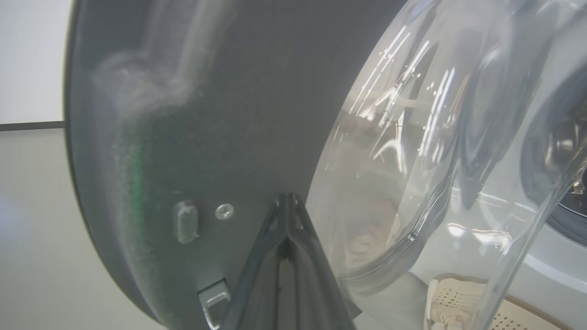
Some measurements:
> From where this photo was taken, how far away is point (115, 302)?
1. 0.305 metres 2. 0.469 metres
2
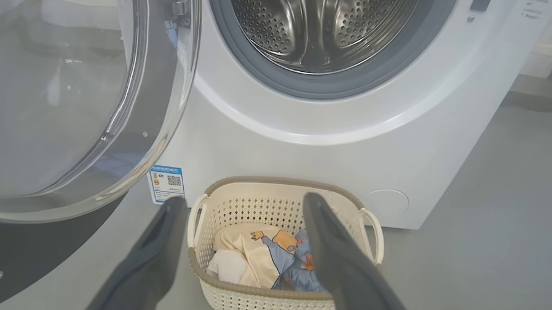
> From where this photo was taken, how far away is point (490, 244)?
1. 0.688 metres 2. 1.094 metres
1
